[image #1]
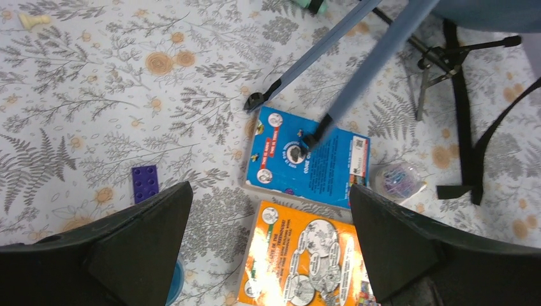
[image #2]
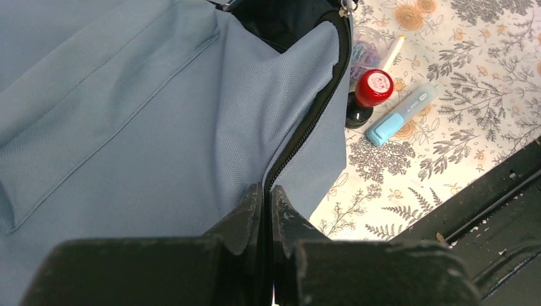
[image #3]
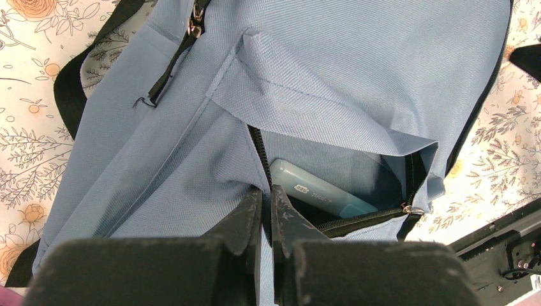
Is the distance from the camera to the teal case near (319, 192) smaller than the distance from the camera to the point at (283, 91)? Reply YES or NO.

NO.

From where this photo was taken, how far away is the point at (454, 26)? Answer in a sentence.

The point at (454, 26) appears at a camera distance of 22.4 centimetres.

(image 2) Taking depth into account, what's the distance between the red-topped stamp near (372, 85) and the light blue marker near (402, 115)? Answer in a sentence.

A string stretched from the red-topped stamp near (372, 85) to the light blue marker near (402, 115) would measure 9.0 centimetres.

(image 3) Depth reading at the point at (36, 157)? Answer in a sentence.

In camera coordinates, the point at (36, 157) has a depth of 27.2 centimetres.

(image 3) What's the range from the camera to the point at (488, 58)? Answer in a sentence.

From where the picture was taken, the point at (488, 58) is about 24.4 centimetres away.

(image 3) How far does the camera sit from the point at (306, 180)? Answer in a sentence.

The point at (306, 180) lies at roughly 21.3 centimetres from the camera.

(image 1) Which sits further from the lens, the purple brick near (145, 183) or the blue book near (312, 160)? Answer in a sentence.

Seen from the camera, of the blue book near (312, 160) and the purple brick near (145, 183) the further one is the blue book.

